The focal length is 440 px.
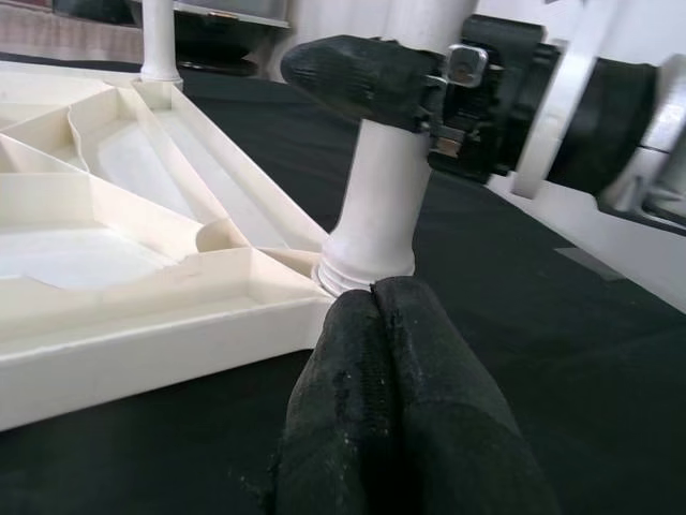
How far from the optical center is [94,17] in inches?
43.48

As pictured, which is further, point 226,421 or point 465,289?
point 465,289

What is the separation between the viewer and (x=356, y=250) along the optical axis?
0.23 m

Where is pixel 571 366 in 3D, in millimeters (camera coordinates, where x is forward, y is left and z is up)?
(322, -172, -78)

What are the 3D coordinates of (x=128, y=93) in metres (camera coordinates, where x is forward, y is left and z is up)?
(0.462, 0.231, 0.181)

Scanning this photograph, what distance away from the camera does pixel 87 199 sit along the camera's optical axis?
10.53 inches

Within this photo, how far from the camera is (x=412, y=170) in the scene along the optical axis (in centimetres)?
20.1

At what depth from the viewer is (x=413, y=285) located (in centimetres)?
8.8

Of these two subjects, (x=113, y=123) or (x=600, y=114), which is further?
(x=113, y=123)

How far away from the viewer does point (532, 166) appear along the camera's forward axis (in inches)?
6.50

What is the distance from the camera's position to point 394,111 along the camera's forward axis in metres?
0.17

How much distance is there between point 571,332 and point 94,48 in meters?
1.29

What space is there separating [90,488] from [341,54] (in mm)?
197

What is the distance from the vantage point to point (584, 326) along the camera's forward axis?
1.248 ft

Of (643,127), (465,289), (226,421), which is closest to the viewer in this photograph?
(643,127)

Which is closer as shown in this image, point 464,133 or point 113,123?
point 464,133

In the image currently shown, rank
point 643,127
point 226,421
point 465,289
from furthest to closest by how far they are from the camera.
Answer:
point 465,289
point 226,421
point 643,127

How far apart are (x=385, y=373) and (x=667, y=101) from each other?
0.14 meters

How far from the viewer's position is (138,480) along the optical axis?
0.580ft

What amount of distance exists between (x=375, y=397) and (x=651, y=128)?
0.15m

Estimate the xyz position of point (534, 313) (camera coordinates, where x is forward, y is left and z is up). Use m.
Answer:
(0.375, -0.167, -0.045)

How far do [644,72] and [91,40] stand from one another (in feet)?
4.35

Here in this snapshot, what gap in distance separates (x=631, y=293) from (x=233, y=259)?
442 mm
